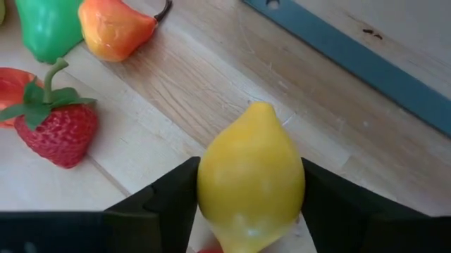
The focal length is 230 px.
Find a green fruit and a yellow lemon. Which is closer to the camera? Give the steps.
Green fruit: at (46, 24), depth ≈ 12.2 cm
Yellow lemon: at (250, 176), depth ≈ 8.0 cm
Depths: 8.0 < 12.2
Answer: yellow lemon
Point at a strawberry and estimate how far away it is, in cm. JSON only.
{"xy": [57, 133], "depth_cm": 10.3}
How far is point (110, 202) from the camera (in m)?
0.122
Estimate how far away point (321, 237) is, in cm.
7.9
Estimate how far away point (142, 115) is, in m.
0.126
